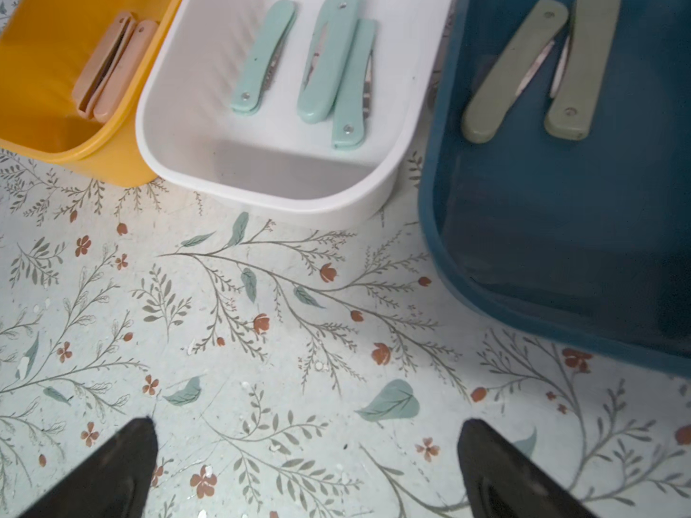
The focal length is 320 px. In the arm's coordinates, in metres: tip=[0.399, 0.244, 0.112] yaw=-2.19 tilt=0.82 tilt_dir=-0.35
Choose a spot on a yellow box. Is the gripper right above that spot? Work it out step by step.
Yellow box: at (24, 117)
Where the gripper would land: (355, 406)
Gap right in the picture: about -0.269 m
Gap up in the picture: about 0.211 m
Picture right, in the arm's axes = (cos(yaw), sin(yaw)) = (cos(-2.19), sin(-2.19)) = (-0.580, -0.814)
Picture up, in the arm's axes = (-sin(yaw), cos(yaw)) = (0.814, -0.580)
Move = gap right * picture right + gap up * picture up = -0.269 * (-0.580, -0.814) + 0.211 * (0.814, -0.580) = (0.328, 0.097) m
Goal = tip + move = (0.399, 0.244) + (0.328, 0.097) = (0.727, 0.341) m
Distance to move = sqrt(0.328^2 + 0.097^2) = 0.342 m
Lined up (within 0.02 m)? 0.342 >= 0.02, so no
